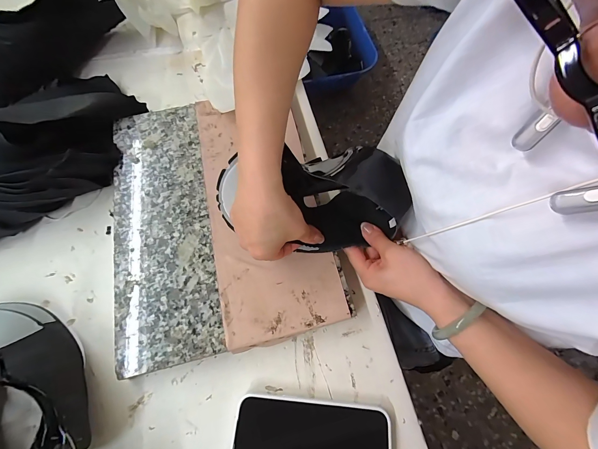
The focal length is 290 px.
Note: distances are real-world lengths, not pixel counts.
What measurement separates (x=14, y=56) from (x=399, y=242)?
632mm

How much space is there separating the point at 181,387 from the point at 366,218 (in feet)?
0.995

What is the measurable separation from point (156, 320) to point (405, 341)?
343 mm

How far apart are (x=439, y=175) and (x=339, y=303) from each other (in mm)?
180

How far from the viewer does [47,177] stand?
36.3 centimetres

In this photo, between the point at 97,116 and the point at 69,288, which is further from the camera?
the point at 97,116

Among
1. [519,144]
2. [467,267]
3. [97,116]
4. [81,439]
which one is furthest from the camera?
[97,116]

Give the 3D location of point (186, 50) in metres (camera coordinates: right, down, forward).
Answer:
(-0.217, -0.334, 0.550)

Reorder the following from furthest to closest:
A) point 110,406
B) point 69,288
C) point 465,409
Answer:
1. point 465,409
2. point 69,288
3. point 110,406

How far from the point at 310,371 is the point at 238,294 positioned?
125 millimetres

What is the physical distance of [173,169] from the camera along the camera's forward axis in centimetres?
41.8

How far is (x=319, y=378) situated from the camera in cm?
33.5

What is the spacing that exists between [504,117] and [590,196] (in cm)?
8.0

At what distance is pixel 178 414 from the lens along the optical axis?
12.76 inches

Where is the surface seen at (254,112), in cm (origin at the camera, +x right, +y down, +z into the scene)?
(-4.0, -10.1, 25.7)

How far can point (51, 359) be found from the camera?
1.010 feet

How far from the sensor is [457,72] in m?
0.219

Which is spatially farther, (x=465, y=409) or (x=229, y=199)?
(x=465, y=409)

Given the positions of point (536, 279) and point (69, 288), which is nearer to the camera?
point (536, 279)

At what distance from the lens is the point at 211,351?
0.325 m

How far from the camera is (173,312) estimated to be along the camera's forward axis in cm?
34.1

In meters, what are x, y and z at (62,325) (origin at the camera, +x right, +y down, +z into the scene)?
(-0.295, 0.126, 0.357)

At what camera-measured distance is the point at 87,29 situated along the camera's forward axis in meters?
0.492
